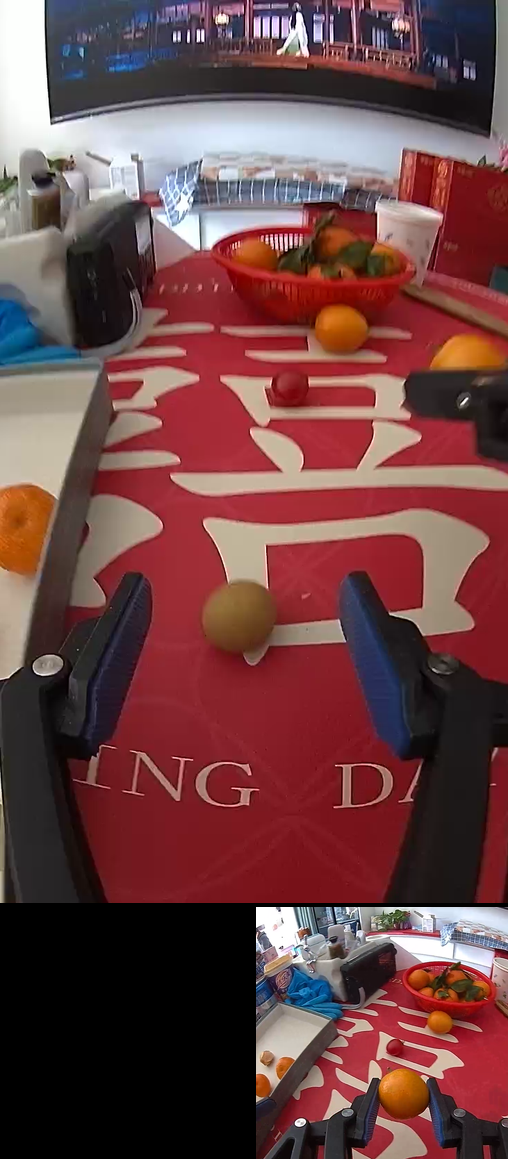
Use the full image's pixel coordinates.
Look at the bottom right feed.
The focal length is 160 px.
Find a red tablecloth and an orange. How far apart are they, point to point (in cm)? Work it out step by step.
Red tablecloth: pixel (493, 1070), depth ~ 18.9 cm
Orange: pixel (403, 1093), depth ~ 9.2 cm
Offset across the image ~ 12.0 cm
Depth offset = 18.9 - 9.2 = 9.7 cm
Distance = sqrt(offset across the image**2 + depth offset**2) = sqrt(12.0**2 + 9.7**2) = 15.4 cm
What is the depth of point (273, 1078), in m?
0.189
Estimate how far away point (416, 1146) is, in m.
0.137
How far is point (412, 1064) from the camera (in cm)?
20.6
